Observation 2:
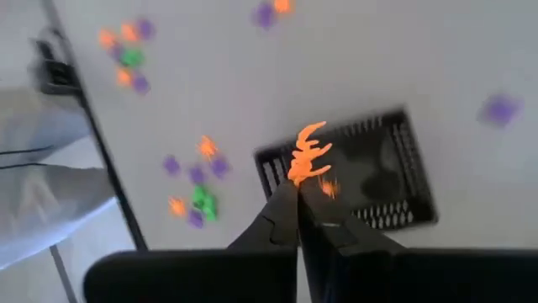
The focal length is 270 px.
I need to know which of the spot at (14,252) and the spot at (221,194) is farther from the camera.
Looks like the spot at (14,252).
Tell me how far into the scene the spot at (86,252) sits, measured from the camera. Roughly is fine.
The camera is 145 centimeters from the spot at (86,252).
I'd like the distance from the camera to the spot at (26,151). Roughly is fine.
Close to 63 centimeters.
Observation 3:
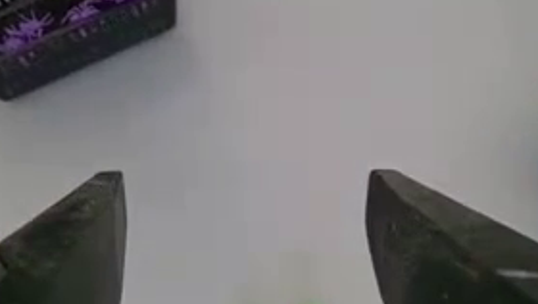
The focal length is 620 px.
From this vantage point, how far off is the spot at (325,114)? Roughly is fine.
It's about 38 centimeters away.
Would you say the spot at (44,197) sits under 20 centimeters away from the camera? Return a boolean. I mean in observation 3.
false
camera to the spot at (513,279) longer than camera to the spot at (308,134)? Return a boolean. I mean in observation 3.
false
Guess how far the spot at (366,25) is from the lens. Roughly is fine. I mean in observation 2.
I'd estimate 30 centimeters.
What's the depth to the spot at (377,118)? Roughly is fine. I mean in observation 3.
The camera is 38 centimeters from the spot at (377,118).
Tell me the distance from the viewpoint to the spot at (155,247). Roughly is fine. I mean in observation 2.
About 42 centimeters from the camera.
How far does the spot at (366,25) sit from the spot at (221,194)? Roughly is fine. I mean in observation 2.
27 centimeters
